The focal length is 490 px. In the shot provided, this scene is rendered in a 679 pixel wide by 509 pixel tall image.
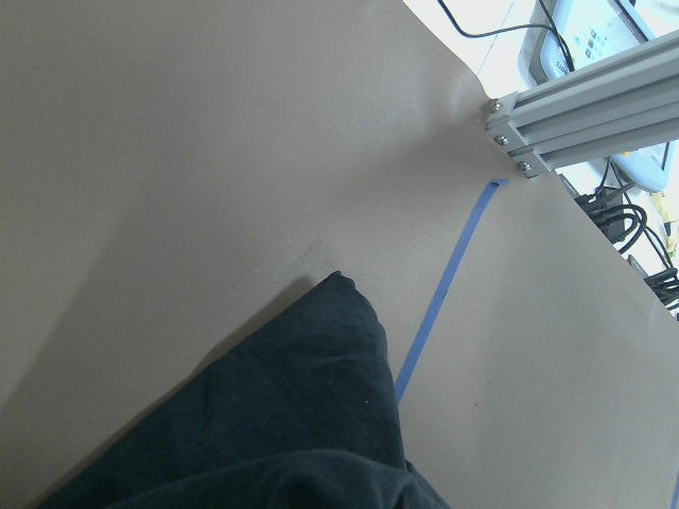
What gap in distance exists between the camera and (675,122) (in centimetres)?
30.6

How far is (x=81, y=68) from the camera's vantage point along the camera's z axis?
0.800 feet

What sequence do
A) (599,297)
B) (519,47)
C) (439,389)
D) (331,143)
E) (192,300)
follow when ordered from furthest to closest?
(519,47) > (599,297) > (439,389) > (331,143) > (192,300)

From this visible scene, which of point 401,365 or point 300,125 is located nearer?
point 300,125

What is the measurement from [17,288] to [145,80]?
0.122 m

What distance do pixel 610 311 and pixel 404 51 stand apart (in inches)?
12.48

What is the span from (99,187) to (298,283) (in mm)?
121

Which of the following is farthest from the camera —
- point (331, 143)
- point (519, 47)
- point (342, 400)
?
point (519, 47)

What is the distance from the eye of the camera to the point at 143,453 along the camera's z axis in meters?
0.243

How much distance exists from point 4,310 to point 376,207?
0.711 feet

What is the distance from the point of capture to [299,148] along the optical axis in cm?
30.6

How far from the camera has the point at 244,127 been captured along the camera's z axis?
0.288 metres

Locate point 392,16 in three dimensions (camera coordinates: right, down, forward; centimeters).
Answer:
(3.7, -17.2, 35.2)

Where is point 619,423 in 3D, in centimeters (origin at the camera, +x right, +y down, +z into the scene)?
(26.8, 16.0, 47.3)

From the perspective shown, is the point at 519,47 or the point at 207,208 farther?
the point at 519,47

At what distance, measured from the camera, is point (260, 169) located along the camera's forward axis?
0.291 meters

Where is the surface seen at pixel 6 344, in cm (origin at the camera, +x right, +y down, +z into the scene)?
(-14.9, 3.9, 22.0)

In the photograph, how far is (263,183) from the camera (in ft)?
0.958

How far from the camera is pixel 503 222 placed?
1.316ft

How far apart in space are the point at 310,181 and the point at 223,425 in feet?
0.496

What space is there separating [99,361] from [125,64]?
151mm

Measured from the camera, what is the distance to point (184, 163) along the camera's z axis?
0.268 m

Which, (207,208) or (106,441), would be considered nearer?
(106,441)
